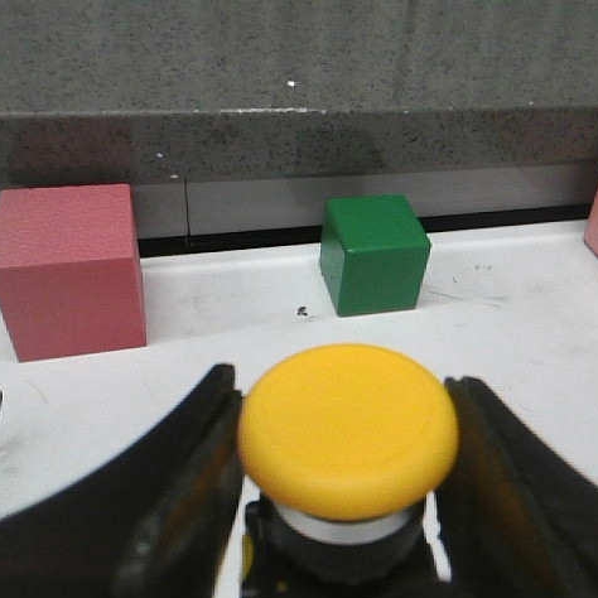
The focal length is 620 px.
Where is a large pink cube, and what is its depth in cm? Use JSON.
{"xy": [62, 268], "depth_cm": 27.2}
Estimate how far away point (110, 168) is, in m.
0.323
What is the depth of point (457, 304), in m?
0.370
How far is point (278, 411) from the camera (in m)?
0.100
